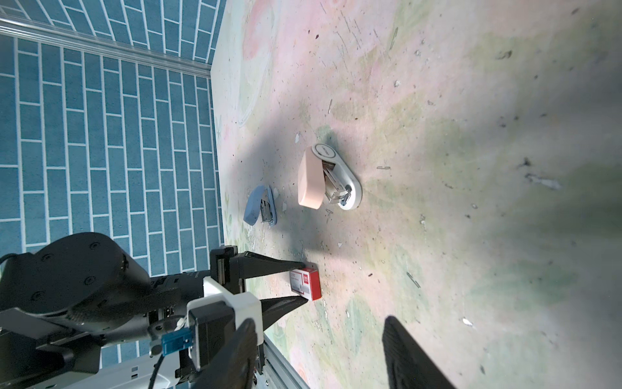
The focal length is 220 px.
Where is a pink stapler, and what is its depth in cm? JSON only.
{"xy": [318, 162], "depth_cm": 19.2}
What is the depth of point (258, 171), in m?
0.408
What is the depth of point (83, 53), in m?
0.629
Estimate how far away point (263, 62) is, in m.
0.353
